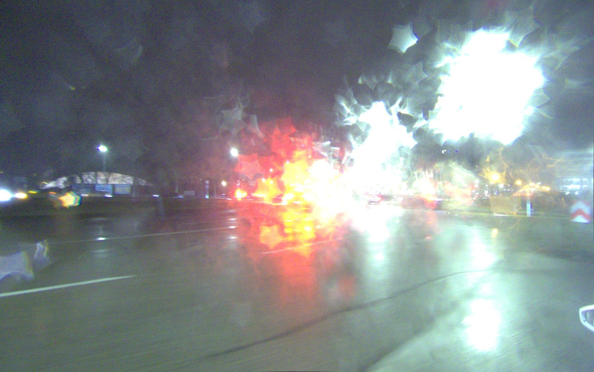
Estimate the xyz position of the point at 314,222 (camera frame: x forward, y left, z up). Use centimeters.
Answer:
(1261, -63, -137)

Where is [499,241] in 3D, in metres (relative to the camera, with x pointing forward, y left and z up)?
(9.00, -5.92, -1.51)

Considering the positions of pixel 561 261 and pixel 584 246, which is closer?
pixel 561 261

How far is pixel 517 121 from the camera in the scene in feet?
57.8

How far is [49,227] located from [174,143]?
64.3 meters

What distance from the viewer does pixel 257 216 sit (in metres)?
15.1

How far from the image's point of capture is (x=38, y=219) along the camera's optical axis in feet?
38.4

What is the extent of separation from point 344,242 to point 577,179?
9.27 metres

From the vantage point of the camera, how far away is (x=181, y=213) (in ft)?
50.1

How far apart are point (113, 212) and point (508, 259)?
49.1 feet

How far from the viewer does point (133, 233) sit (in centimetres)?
922

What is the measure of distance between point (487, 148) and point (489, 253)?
45.5ft

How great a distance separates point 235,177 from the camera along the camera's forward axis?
5885 cm

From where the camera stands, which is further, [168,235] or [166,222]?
[166,222]

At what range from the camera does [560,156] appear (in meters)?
11.3

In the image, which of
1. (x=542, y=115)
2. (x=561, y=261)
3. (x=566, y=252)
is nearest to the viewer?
(x=561, y=261)

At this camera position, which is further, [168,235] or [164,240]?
[168,235]

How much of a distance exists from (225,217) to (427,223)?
29.8 feet

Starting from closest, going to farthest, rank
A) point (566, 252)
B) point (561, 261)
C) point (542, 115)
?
point (561, 261) → point (566, 252) → point (542, 115)

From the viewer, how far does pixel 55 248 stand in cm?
700

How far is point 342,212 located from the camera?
31593mm

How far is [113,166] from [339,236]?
86837 mm

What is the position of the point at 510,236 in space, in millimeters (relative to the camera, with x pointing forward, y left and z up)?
(9416, -6526, -1446)
